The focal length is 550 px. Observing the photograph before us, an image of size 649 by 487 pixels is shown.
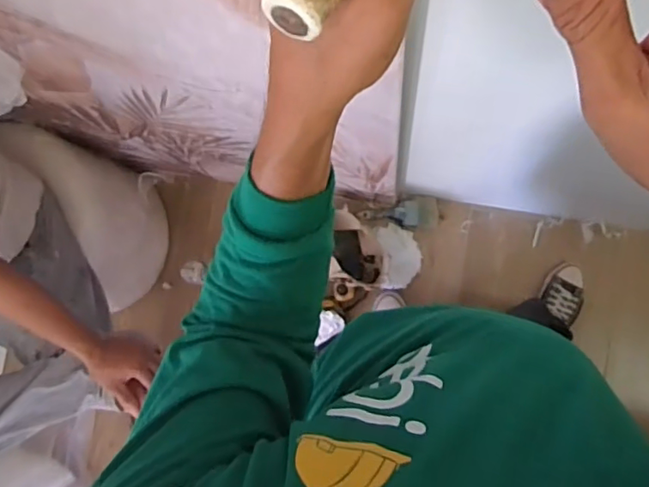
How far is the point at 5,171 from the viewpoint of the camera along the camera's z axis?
103.7cm

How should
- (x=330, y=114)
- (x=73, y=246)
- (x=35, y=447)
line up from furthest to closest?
(x=35, y=447), (x=73, y=246), (x=330, y=114)

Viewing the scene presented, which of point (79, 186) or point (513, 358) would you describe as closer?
point (513, 358)

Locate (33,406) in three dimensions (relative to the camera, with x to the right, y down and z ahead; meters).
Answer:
(-0.513, 0.287, 0.973)

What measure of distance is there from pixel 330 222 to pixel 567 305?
1190mm

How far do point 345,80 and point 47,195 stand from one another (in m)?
1.003

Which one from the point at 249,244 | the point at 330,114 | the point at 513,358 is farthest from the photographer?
the point at 513,358

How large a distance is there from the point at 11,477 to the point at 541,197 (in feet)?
4.819

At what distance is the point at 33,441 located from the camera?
1356mm

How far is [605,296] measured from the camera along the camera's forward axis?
4.648 ft

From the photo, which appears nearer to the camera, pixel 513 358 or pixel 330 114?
pixel 330 114

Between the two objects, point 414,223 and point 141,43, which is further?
point 414,223

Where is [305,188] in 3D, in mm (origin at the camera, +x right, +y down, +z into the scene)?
(-12, -34, 346)

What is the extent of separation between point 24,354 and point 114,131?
0.471 m

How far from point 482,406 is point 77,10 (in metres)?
0.582

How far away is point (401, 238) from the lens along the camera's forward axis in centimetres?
148.5

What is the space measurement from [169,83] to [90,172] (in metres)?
0.555

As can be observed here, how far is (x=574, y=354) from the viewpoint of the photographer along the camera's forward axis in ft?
1.463

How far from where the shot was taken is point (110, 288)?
4.264ft

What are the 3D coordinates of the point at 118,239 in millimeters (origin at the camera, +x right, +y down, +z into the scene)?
(-471, -10, 1261)

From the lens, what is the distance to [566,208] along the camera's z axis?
142.9 centimetres

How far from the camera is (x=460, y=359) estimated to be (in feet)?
1.396

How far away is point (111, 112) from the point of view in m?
0.998
